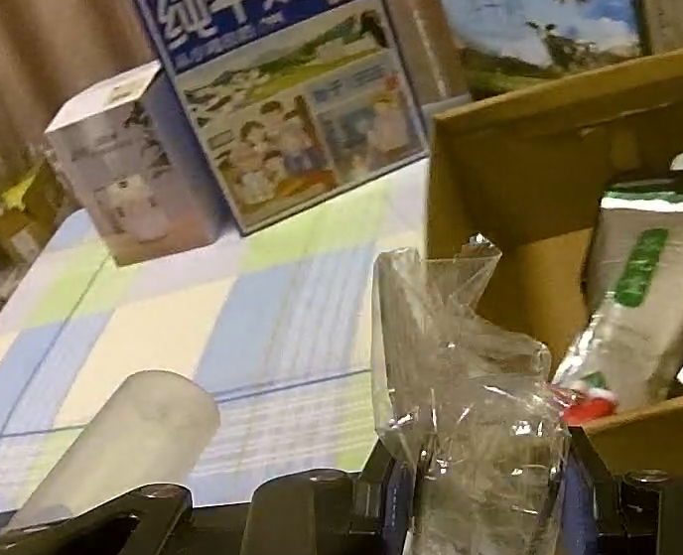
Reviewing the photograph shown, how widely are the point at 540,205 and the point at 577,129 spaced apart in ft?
0.228

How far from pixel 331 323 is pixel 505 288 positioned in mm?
148

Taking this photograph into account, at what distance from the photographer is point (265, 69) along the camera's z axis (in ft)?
2.328

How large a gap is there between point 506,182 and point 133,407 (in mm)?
399

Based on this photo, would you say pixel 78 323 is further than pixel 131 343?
Yes

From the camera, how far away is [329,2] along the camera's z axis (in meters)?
0.689

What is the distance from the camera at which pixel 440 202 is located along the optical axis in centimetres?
46.3

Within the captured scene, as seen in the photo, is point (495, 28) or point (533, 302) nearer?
point (533, 302)

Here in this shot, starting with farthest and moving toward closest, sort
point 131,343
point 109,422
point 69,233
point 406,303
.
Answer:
point 69,233, point 131,343, point 109,422, point 406,303

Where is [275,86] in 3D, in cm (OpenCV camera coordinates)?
(-6.9, -18.6, 72.0)

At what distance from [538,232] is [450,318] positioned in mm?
455

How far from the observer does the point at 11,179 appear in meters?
1.487

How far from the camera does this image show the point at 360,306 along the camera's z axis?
614 mm

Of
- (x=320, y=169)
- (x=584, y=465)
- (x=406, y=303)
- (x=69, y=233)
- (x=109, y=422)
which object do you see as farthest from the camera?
(x=69, y=233)

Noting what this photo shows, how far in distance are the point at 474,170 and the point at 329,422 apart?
0.216m

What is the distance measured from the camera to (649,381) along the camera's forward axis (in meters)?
0.373

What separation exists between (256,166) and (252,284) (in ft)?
0.423

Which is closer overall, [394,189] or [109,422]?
[109,422]

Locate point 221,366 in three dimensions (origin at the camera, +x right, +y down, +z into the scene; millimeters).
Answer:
(-101, 74, 617)

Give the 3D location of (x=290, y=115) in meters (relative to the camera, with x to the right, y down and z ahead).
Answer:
(-0.054, -0.161, 0.738)

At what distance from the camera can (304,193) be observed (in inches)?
30.73

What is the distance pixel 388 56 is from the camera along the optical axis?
2.389 feet

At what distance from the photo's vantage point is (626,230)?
43.0cm
